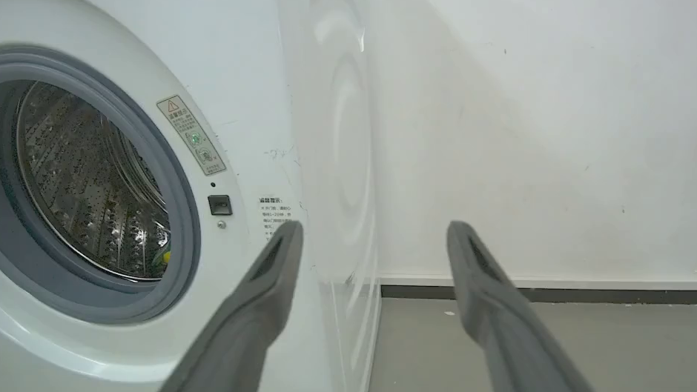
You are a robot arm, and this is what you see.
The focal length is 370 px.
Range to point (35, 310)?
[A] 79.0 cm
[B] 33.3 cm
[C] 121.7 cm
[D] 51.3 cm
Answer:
[D] 51.3 cm
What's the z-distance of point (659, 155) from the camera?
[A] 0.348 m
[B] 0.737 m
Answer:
[B] 0.737 m
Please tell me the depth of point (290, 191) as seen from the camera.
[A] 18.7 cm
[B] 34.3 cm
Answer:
[B] 34.3 cm
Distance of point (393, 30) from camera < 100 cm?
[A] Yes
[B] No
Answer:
[A] Yes
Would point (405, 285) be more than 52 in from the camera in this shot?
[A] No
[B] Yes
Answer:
[A] No
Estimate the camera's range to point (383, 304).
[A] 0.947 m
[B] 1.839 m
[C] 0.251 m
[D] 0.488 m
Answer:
[A] 0.947 m
